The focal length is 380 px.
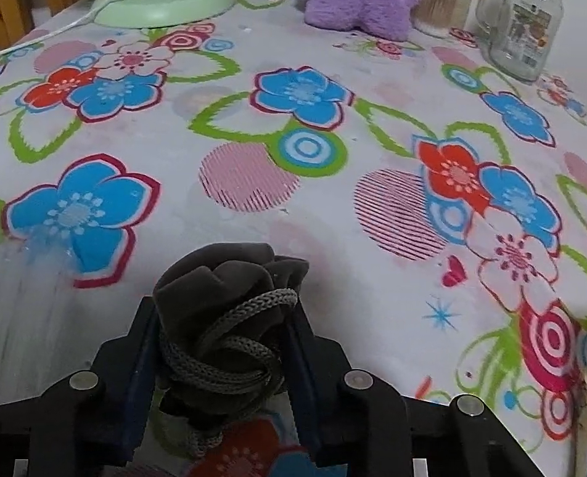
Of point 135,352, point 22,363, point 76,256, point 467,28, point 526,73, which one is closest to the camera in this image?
point 135,352

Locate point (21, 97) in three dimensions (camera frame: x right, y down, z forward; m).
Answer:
(-0.211, -0.112, 0.229)

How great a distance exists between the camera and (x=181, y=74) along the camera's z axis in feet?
0.872

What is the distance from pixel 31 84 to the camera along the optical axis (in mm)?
242

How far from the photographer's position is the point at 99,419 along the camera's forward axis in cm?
6.6

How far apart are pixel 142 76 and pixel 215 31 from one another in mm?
111

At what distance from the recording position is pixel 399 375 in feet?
0.483

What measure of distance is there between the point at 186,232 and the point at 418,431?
13.7 centimetres

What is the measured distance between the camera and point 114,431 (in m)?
0.064

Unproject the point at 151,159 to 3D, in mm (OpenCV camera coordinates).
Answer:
(-81, -45, 203)

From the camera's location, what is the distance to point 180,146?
0.698ft

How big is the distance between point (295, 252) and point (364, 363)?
0.199ft

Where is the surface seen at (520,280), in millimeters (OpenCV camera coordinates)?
(130, 25, 187)

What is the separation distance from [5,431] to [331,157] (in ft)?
0.683

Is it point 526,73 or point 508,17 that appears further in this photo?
point 526,73

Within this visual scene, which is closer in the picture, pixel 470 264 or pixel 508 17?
pixel 470 264

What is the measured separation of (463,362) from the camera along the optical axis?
154 mm

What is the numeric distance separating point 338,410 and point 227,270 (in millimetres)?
48

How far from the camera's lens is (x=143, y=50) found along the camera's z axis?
290 millimetres

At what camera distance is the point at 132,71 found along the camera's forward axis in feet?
0.864

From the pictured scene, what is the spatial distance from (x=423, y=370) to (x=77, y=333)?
5.74 inches

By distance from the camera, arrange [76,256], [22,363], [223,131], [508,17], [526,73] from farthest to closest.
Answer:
[526,73] > [508,17] > [223,131] > [76,256] > [22,363]
